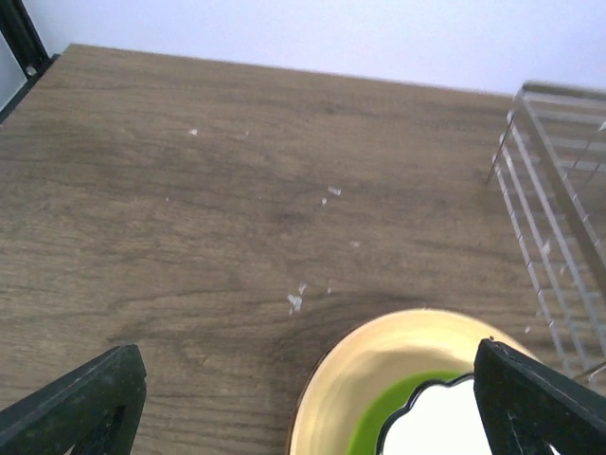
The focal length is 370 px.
Question: Is the part of the dish rack seen at 547,168 lost if only the right half of the frame is kept?
A) yes
B) no
Answer: B

Question: Sharing only one half of the picture, right or left, which half would mostly show the pale yellow plate seen at 401,345?
A) right
B) left
Answer: A

